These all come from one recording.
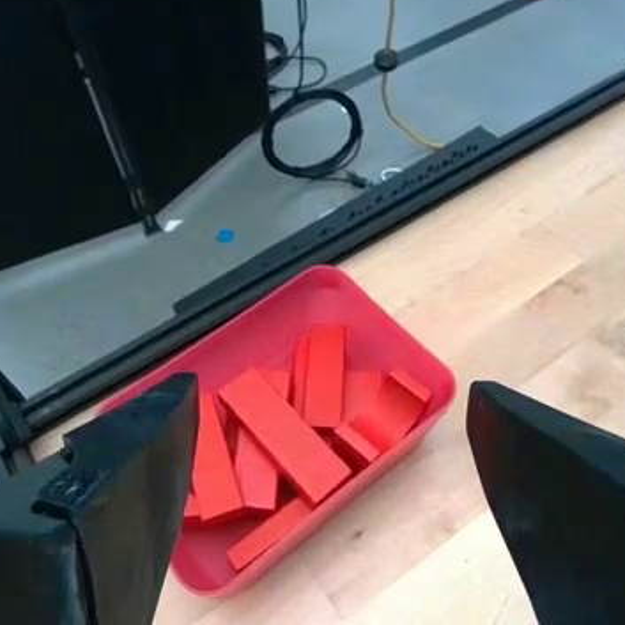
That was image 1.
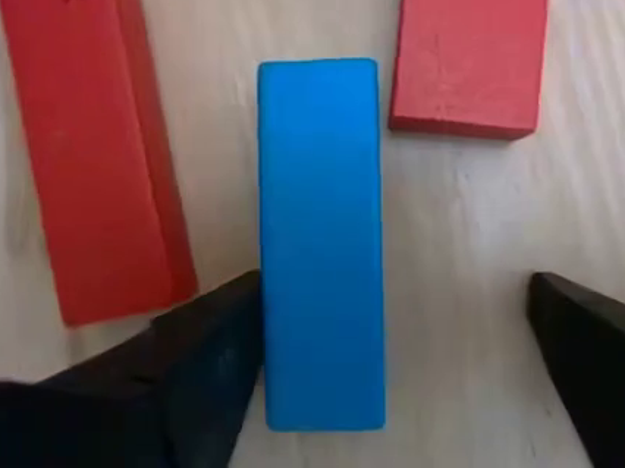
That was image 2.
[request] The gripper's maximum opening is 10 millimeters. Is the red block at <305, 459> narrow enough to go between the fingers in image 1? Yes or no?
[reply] No
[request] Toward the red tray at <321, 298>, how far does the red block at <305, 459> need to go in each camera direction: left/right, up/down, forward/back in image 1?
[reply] 12 millimeters right, then 94 millimeters up, then 52 millimeters forward
